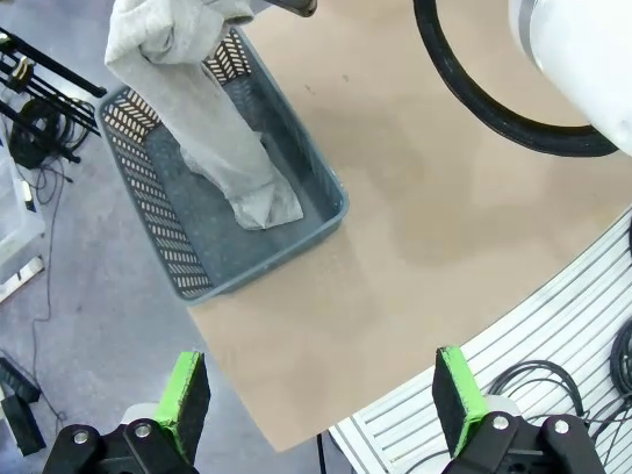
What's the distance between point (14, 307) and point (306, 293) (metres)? 1.701 metres
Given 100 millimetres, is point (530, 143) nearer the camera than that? no
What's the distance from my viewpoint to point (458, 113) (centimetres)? 57.3 centimetres
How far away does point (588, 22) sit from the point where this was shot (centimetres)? 18.4 centimetres
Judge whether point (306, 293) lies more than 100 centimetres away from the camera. no
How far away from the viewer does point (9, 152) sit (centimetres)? 160.1 centimetres
